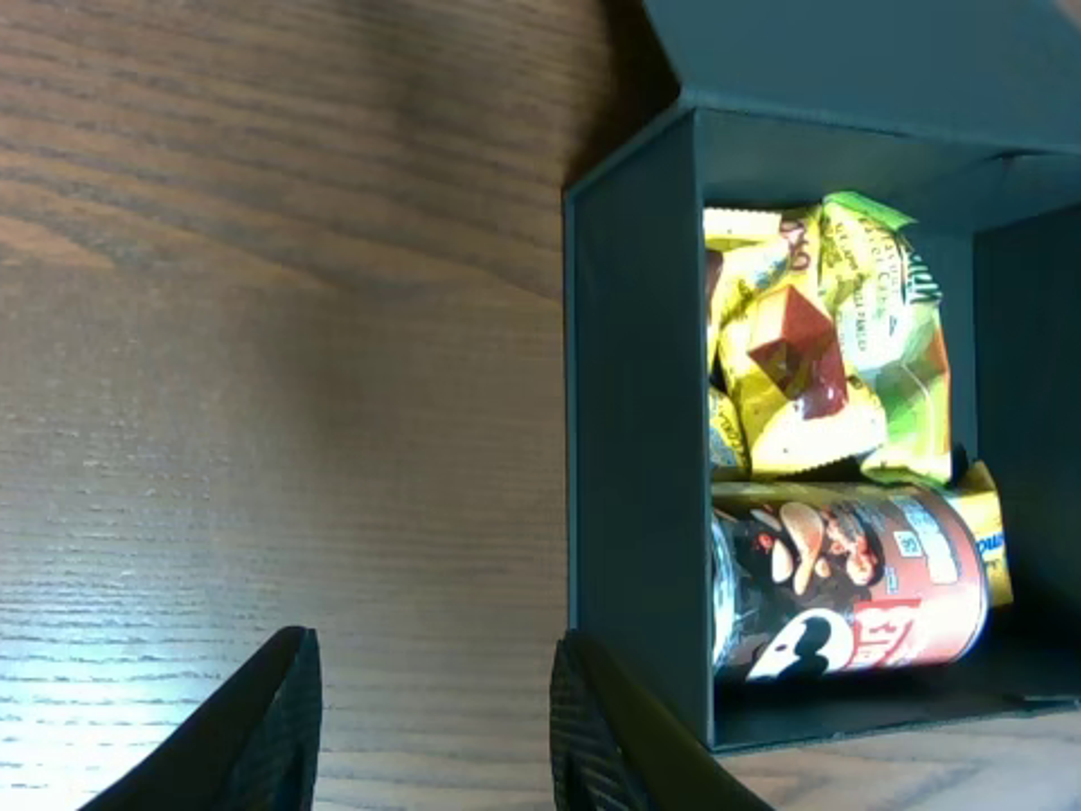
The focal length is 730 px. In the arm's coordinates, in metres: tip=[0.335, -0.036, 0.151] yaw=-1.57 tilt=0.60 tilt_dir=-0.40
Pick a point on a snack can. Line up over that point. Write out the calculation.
Snack can: pixel (847, 589)
Going straight down, the gripper lands at: (306, 545)
Offset right in the image ≈ 0.154 m
Offset up in the image ≈ -0.008 m
Image right, in the arm's axes = (cos(yaw), sin(yaw)) = (cos(-1.57), sin(-1.57)) = (0.001, -1.000)
Image up, in the arm's axes = (-sin(yaw), cos(yaw)) = (1.000, 0.001)
Move = offset right × image right + offset up × image up = 0.154 × (0.001, -1.000) + (-0.008) × (1.000, 0.001) = (-0.008, -0.154) m
New position = tip + move = (0.335, -0.036) + (-0.008, -0.154) = (0.327, -0.190) m
Length of the move = √((-0.008)² + (-0.154)²) = 0.154 m
Lined up before the move (within 0.02 m)? 0.154 ≥ 0.02, so no
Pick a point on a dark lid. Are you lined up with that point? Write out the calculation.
Dark lid: pixel (1007, 75)
Going straight down, the gripper lands at: (306, 545)
Offset right in the image ≈ 0.231 m
Offset up in the image ≈ 0.166 m
Image right, in the arm's axes = (cos(yaw), sin(yaw)) = (cos(-1.57), sin(-1.57)) = (0.001, -1.000)
Image up, in the arm's axes = (-sin(yaw), cos(yaw)) = (1.000, 0.001)
Move = offset right × image right + offset up × image up = 0.231 × (0.001, -1.000) + 0.166 × (1.000, 0.001) = (0.166, -0.231) m
New position = tip + move = (0.335, -0.036) + (0.166, -0.231) = (0.501, -0.267) m
Length of the move = √(0.166² + (-0.231)²) = 0.284 m
Lined up (within 0.02 m)? 0.284 ≥ 0.02, so no
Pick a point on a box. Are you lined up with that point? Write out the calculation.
Box: pixel (944, 104)
Going straight down, the gripper lands at: (306, 545)
Offset right in the image ≈ 0.192 m
Offset up in the image ≈ 0.145 m
Image right, in the arm's axes = (cos(yaw), sin(yaw)) = (cos(-1.57), sin(-1.57)) = (0.001, -1.000)
Image up, in the arm's axes = (-sin(yaw), cos(yaw)) = (1.000, 0.001)
Move = offset right × image right + offset up × image up = 0.192 × (0.001, -1.000) + 0.145 × (1.000, 0.001) = (0.145, -0.192) m
New position = tip + move = (0.335, -0.036) + (0.145, -0.192) = (0.480, -0.228) m
Length of the move = √(0.145² + (-0.192)²) = 0.241 m
Lined up (within 0.02 m)? 0.241 ≥ 0.02, so no
